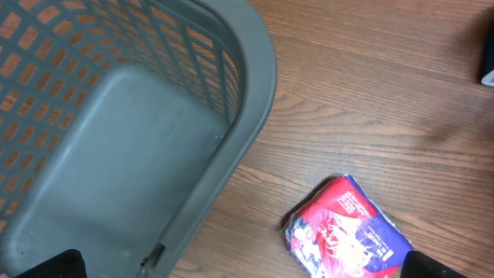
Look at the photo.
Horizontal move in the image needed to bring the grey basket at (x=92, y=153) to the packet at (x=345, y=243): right.
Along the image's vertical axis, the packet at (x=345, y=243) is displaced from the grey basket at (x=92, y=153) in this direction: down.
